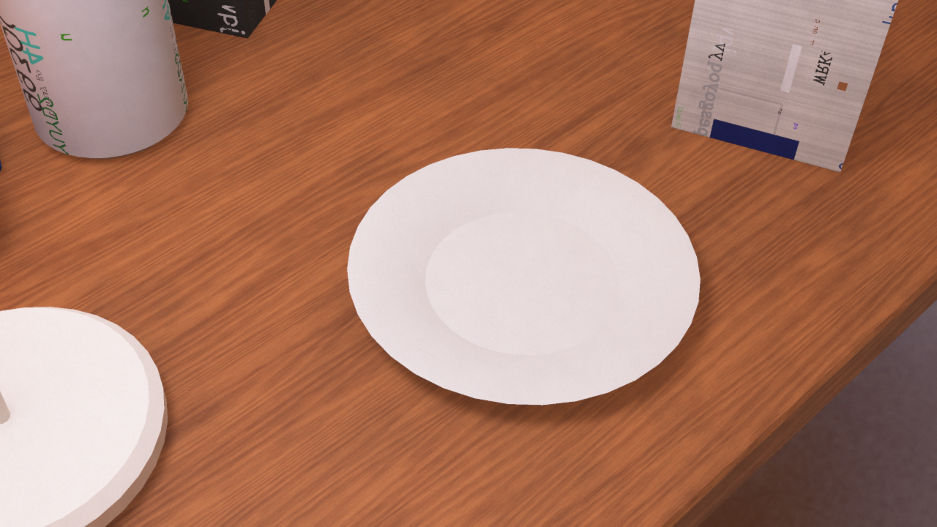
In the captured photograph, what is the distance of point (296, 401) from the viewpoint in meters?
0.47

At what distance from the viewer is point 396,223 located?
52.7cm

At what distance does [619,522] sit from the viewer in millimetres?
435

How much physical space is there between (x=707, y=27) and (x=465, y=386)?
21.6cm

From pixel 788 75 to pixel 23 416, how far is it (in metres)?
0.37

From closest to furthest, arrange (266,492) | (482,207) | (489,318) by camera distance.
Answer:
1. (266,492)
2. (489,318)
3. (482,207)

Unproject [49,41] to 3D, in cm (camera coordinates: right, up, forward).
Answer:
(-18.7, 9.9, 51.4)

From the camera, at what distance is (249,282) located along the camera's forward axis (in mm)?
516

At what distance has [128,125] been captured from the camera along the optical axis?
0.55 m

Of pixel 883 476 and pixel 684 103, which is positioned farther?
pixel 883 476

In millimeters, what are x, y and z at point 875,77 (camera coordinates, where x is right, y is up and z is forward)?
(223, 102, 629)

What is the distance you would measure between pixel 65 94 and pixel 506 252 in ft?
0.71

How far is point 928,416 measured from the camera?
1.54 metres

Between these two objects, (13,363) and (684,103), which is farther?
(684,103)

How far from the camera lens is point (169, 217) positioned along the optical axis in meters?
0.54

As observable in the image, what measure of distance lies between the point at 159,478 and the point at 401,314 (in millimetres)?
119

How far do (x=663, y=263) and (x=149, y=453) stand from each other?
23.3 cm

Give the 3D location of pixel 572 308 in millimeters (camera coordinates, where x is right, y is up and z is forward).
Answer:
(46, -20, 504)

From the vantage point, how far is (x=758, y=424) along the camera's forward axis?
18.41 inches

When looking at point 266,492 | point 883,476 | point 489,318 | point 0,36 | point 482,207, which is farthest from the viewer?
point 883,476

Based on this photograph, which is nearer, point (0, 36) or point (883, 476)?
point (0, 36)

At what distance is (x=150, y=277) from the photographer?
1.698 feet

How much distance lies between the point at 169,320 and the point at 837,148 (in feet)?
1.08
